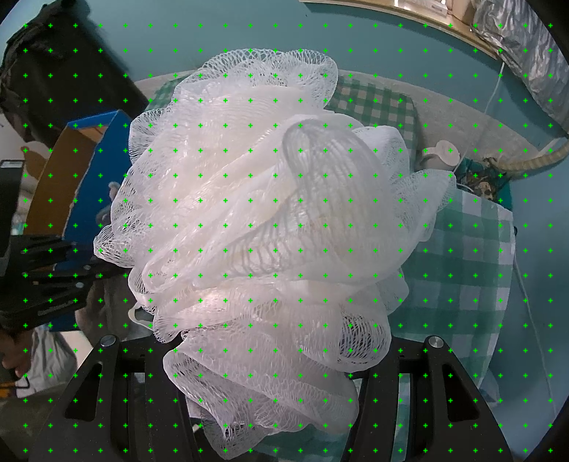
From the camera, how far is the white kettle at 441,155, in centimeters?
approx. 70cm
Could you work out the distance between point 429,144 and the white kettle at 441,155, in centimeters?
approx. 15cm
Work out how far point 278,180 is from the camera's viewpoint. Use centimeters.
approx. 7cm
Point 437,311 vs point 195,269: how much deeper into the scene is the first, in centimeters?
approx. 13cm
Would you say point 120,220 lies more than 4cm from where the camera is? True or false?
true
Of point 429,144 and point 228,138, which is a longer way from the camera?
point 429,144
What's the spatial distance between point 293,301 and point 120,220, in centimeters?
approx. 9cm
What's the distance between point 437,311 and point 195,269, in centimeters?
approx. 26cm
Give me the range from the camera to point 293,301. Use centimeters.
approx. 7cm
